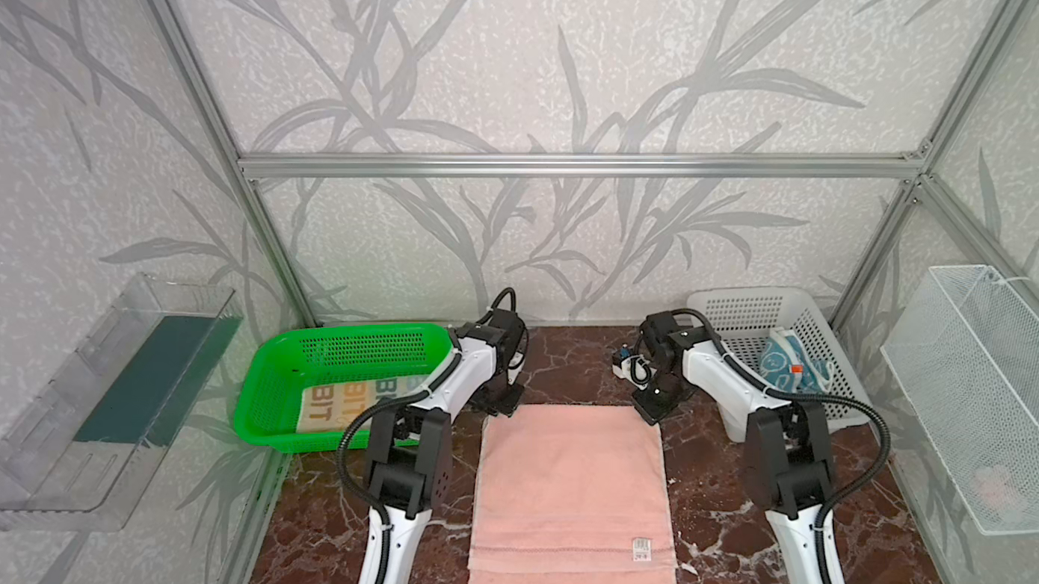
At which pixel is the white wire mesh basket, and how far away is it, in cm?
(1014, 461), 78.5 cm
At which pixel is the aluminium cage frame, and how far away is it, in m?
(256, 169), 0.955 m
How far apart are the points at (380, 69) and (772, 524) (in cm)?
88.3
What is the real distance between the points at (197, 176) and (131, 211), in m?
0.167
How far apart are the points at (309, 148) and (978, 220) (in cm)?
111.5
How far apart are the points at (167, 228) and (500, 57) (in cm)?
56.6
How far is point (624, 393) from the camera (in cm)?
112.3
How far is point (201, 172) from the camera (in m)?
0.899
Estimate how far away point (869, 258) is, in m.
1.123
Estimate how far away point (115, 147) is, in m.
0.725
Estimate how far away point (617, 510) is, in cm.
94.9
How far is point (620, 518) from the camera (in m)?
0.938
